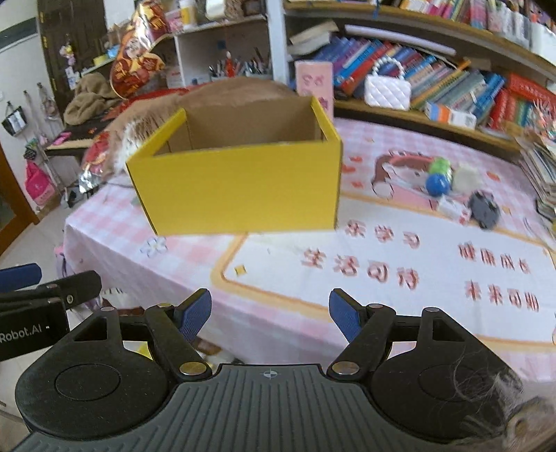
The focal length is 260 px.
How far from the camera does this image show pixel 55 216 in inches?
70.80

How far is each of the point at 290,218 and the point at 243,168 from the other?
84 mm

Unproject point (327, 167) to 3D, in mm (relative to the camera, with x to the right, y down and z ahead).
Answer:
(61, -66, 258)

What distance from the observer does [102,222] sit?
1.230 feet

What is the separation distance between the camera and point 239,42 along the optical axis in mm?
849

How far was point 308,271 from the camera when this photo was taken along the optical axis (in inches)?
10.81

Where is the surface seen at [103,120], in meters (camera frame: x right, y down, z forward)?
(-0.661, -0.441, 0.815)

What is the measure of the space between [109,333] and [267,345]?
0.21 meters

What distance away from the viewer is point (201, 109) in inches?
16.24

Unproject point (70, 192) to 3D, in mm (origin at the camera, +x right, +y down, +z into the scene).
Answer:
(-1873, -361, 1908)

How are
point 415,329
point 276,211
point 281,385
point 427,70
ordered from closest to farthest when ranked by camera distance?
1. point 281,385
2. point 415,329
3. point 276,211
4. point 427,70

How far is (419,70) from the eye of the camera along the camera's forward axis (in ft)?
1.68

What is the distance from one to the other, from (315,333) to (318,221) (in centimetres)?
13.7

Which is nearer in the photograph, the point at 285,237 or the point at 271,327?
the point at 271,327

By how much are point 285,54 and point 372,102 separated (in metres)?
0.26

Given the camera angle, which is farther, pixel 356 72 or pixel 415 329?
pixel 356 72

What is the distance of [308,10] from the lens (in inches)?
20.93

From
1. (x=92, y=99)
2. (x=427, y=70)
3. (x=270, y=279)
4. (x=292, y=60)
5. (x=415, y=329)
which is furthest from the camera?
(x=92, y=99)

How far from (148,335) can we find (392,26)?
824 mm

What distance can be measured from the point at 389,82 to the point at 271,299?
0.61 m

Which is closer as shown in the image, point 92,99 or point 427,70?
point 427,70

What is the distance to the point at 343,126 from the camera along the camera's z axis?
1.917 feet

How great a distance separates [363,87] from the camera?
61.6 cm
